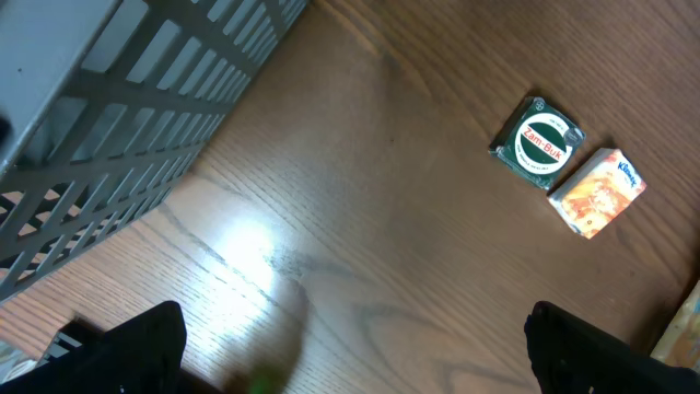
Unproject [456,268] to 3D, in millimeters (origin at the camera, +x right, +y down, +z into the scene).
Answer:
(107, 73, 366)

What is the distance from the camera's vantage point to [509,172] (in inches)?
13.94

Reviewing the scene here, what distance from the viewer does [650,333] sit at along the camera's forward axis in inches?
15.23

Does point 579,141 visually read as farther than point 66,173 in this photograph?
Yes

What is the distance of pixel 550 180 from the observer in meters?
0.333

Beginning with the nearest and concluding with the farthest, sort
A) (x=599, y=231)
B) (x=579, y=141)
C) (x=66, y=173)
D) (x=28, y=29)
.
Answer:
1. (x=28, y=29)
2. (x=66, y=173)
3. (x=579, y=141)
4. (x=599, y=231)

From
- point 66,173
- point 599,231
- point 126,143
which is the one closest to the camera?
point 66,173

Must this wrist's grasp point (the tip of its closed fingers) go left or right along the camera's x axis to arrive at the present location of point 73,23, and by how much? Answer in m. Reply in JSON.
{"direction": "left", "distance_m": 0.054}

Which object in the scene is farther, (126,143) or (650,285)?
(650,285)

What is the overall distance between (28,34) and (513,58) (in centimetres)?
36.1

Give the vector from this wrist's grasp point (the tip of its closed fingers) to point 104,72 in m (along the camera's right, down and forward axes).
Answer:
(-0.076, -0.073, 0.014)

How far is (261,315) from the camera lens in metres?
0.365

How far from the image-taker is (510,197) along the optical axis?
358 millimetres

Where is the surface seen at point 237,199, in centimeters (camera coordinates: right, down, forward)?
(-11.2, 0.2, 34.6)

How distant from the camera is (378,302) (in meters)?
0.368

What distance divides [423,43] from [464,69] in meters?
0.046

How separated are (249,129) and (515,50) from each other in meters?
0.265

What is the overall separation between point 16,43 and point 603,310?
0.483 m

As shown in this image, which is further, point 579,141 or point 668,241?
point 668,241

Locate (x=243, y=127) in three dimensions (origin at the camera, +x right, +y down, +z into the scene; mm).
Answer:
(-104, -67, 336)

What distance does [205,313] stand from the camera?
1.186ft

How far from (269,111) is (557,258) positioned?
1.079ft

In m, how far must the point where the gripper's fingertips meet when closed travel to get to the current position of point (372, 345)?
0.306

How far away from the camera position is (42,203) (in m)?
0.137

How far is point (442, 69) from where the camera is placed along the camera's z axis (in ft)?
1.106

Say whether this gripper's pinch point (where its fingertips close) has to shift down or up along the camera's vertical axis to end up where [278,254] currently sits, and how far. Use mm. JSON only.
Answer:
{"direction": "down", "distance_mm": 23}

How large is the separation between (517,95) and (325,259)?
24.9 centimetres
